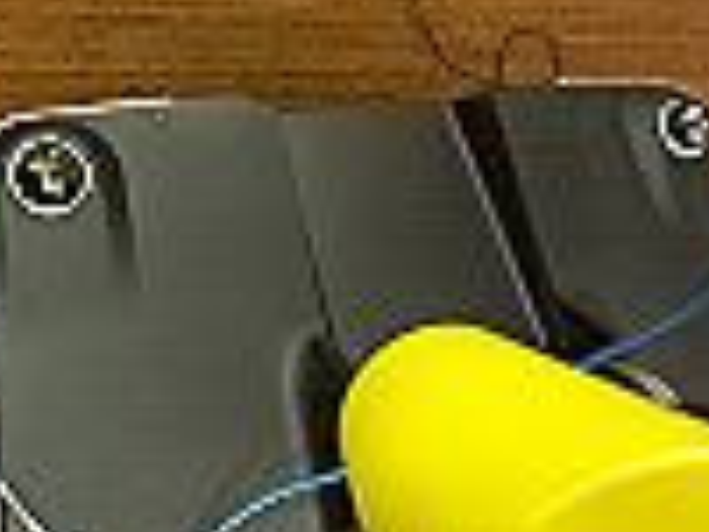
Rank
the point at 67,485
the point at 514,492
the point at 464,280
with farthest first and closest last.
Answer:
1. the point at 464,280
2. the point at 67,485
3. the point at 514,492

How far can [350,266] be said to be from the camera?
504 mm

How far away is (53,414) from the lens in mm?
372

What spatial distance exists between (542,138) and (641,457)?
1.522ft

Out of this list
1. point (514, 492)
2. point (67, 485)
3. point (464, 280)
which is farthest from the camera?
point (464, 280)

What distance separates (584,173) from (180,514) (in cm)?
42.5

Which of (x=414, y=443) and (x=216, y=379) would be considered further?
(x=216, y=379)

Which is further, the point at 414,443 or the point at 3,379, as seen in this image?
the point at 3,379

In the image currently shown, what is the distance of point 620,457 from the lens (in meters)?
0.15

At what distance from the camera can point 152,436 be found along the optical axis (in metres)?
0.39

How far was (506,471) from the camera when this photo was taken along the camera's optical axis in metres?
0.15

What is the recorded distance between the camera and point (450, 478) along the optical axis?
162 mm

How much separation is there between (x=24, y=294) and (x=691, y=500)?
36.6cm

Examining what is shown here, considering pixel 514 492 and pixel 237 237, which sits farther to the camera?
pixel 237 237

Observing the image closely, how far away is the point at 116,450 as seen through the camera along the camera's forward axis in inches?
14.86

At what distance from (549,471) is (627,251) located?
462 millimetres

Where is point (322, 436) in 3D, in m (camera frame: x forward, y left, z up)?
(0.420, 0.022, -0.112)

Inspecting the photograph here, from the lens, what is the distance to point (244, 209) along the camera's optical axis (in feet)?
1.49

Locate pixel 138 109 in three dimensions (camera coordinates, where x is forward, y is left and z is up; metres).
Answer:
(0.448, 0.155, 0.113)

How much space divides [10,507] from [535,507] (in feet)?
1.09

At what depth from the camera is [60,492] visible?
36.0 centimetres

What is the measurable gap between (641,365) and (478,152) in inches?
8.49

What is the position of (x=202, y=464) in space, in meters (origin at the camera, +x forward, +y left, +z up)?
(0.391, 0.095, -0.125)
